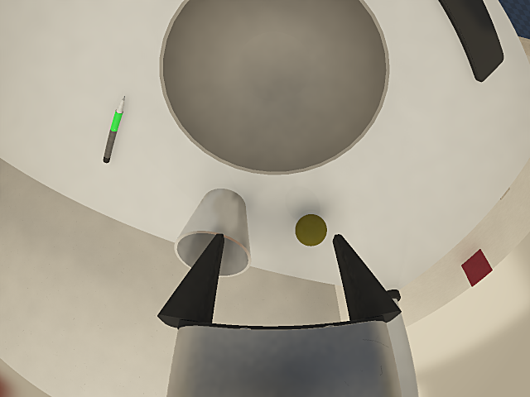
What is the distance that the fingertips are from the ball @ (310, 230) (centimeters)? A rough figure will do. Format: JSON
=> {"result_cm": 11}
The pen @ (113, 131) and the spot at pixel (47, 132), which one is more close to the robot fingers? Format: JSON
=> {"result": "pen @ (113, 131)"}
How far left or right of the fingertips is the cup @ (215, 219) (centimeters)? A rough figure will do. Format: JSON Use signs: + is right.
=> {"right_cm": -6}
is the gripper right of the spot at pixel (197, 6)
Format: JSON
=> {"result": true}
